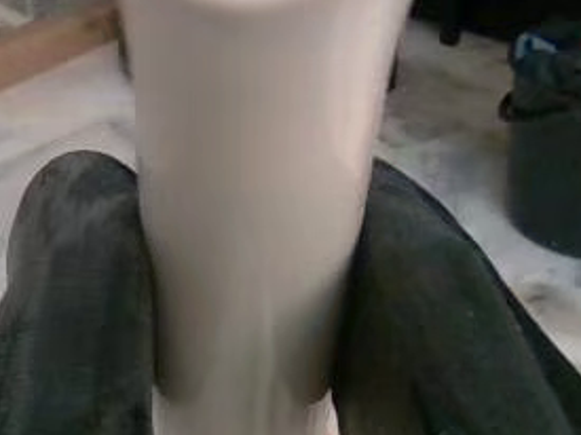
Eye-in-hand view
What's the distance from my viewpoint to the spot at <320, 332> in centimeters?
Depth: 8.6 cm.
Guess how far the spot at <30, 205> is from the lens. [centimeters]
It's roughly 8.8 cm from the lens.
the spot at <288, 195> further than 9.2 cm from cam
no
Of the spot at <176, 142> and the spot at <522, 117>, which lies nearer to the camera?
The spot at <176, 142> is in front.
If I'm looking through this camera, how far away is the spot at <322, 267> in centimeters?
8.0 cm from the camera.
how far away is the spot at <197, 220> from the camera in this shot
[centimeters]
Around 7.3 cm.
